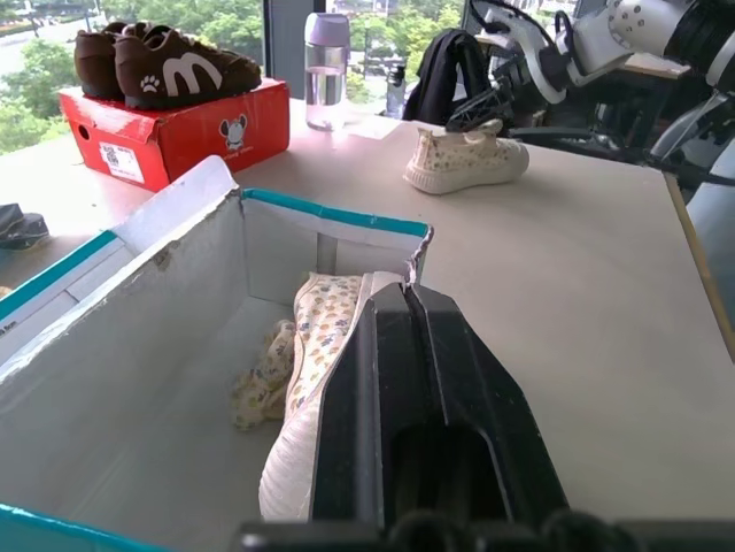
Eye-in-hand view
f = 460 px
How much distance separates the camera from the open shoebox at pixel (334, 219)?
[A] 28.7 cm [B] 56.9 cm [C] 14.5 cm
[A] 28.7 cm
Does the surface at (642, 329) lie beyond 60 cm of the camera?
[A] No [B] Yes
[A] No
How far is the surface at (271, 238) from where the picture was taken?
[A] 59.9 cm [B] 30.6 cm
[B] 30.6 cm
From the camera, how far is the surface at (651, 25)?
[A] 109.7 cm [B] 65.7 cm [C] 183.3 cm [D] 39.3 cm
[D] 39.3 cm
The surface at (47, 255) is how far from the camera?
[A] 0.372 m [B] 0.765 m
[A] 0.372 m
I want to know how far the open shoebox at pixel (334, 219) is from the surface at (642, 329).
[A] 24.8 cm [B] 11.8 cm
[A] 24.8 cm
